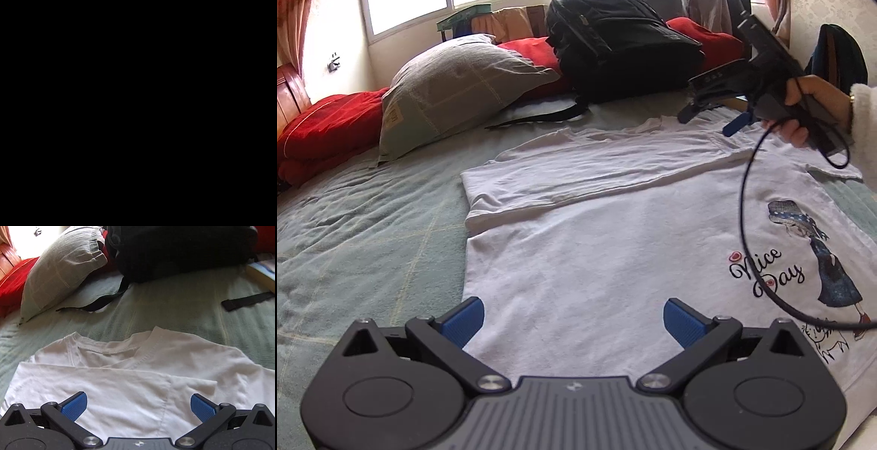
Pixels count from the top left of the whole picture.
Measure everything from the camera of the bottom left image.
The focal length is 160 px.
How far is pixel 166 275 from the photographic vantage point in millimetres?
353

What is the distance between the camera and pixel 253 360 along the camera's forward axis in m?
0.17

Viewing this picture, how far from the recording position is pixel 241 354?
17.0 cm

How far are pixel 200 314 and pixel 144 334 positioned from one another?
0.10m

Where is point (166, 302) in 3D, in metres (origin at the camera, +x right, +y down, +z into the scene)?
(0.054, -0.068, 0.299)

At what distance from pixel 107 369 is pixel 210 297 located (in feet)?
0.72

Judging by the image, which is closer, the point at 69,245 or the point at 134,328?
the point at 134,328

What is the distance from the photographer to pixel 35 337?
405mm

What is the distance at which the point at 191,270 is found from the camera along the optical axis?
0.34m

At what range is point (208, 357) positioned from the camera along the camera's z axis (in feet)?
0.61

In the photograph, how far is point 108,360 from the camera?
24.2 cm

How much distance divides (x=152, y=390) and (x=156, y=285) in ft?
0.82

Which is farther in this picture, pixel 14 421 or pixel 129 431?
pixel 129 431

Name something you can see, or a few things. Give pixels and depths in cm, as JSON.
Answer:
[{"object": "black strap", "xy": [246, 301], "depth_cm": 24.3}, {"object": "folded cloth", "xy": [123, 385], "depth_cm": 20.1}, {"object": "neckline", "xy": [110, 350], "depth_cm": 25.4}]

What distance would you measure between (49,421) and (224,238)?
0.36 metres

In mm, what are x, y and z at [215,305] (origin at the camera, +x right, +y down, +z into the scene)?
(133, -58, 254)

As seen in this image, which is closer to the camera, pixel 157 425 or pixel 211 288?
pixel 157 425

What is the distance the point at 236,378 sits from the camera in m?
0.16
